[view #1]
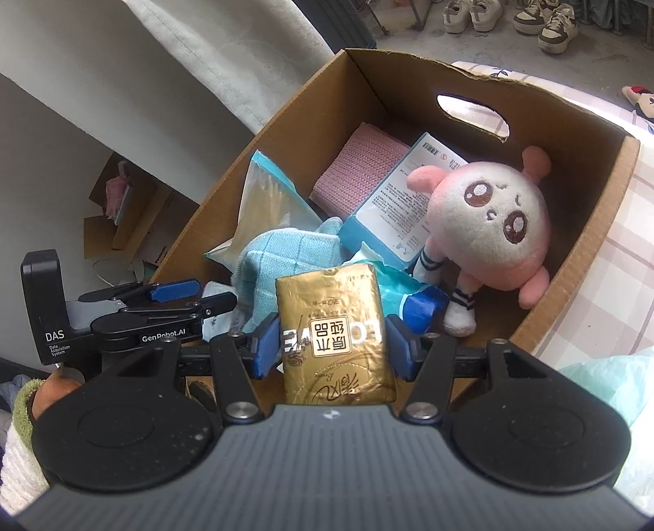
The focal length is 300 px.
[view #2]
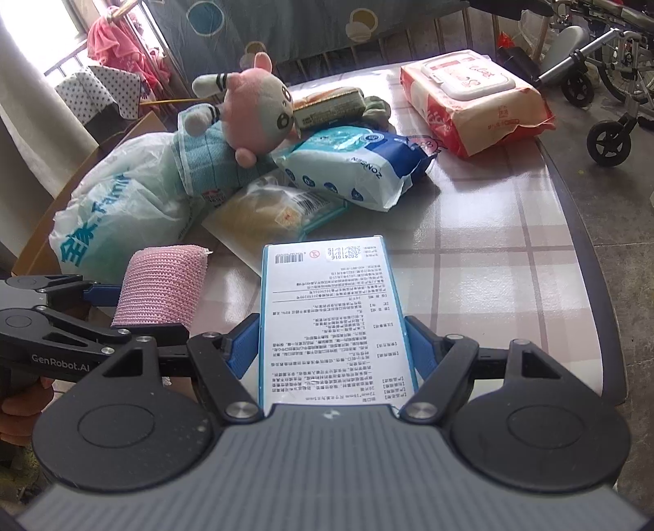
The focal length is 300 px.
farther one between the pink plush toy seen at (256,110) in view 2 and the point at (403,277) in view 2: pink plush toy seen at (256,110) in view 2
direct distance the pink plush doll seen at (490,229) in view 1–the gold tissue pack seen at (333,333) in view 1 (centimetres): 12.3
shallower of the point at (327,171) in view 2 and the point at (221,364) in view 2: point at (221,364) in view 2
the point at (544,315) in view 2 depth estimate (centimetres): 16.2
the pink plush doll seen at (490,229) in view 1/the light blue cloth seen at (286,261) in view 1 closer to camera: pink plush doll
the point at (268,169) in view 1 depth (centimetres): 29.2
